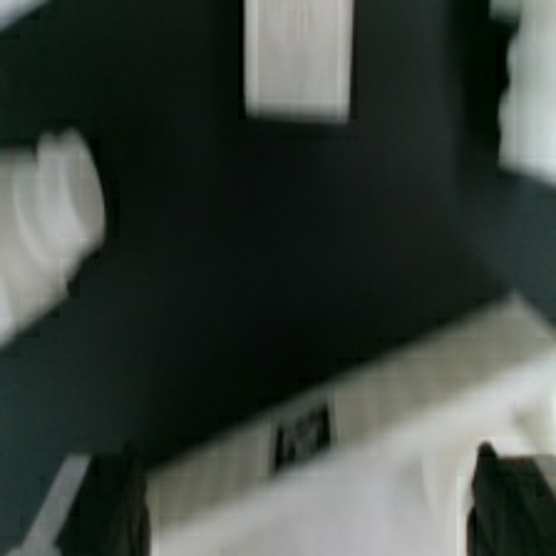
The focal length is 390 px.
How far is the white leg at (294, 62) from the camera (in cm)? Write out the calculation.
Physical size ≈ 3.0 cm
Edges: (244, 62), (351, 62)
Size in the image = 351 − 244 = 107 px
Depth = focal length × physical size ÷ size in the image = 390 × 3.0 ÷ 107 = 10.9 cm
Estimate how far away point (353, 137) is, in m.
0.14
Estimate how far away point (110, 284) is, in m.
0.15
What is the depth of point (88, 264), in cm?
15.3
